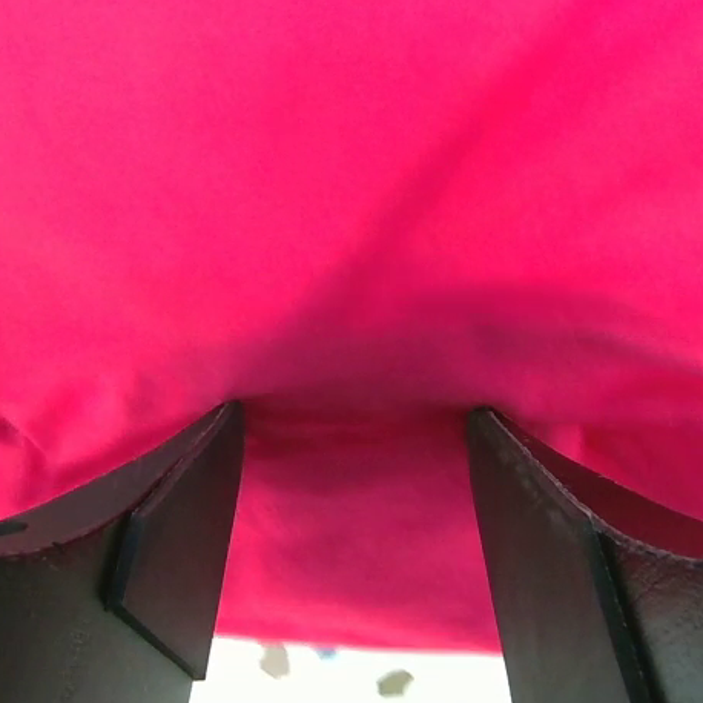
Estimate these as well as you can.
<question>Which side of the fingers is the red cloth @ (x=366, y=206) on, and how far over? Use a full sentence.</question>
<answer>I need to move sideways to line up with the red cloth, and the move is 0.3 cm right.</answer>
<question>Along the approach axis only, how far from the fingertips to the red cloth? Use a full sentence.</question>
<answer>Moving straight along its axis, the tool tip reaches the level of the red cloth after 2.9 cm.</answer>
